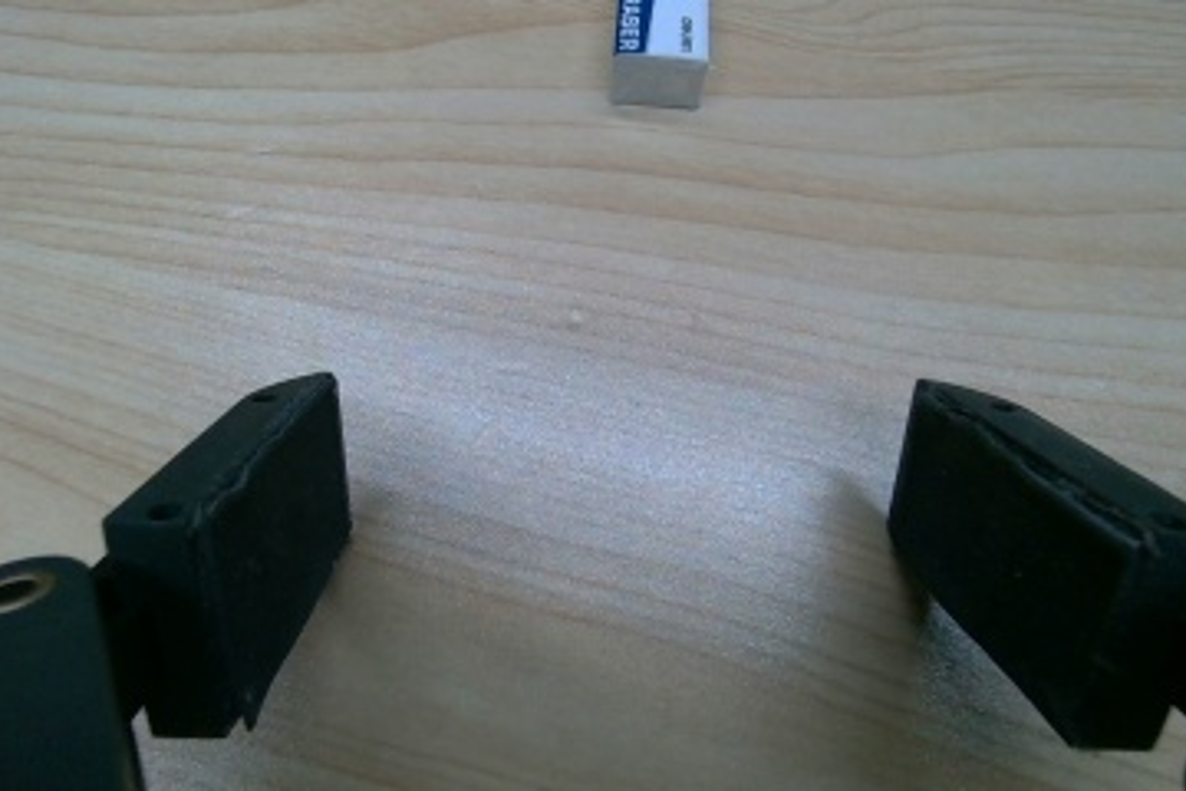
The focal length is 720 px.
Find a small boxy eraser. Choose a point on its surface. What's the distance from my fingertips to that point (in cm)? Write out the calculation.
Where the fingertips would meet: pixel (615, 436), depth: about 11.2 cm
Small boxy eraser: pixel (660, 80), depth: about 13.5 cm
Forward = object depth - fingertip depth = 13.5 - 11.2 = 2.3 cm
Right of the fingertips: about 1.0 cm
Down from the fingertips: about -6.6 cm
Distance = sqrt(forward^2 + right^2 + down^2) = sqrt(2.3^2 + 1.0^2 + (-6.6)^2) = 7.1 cm
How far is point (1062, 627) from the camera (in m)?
0.07
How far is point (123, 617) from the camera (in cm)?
6.0
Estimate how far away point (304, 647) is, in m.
0.09
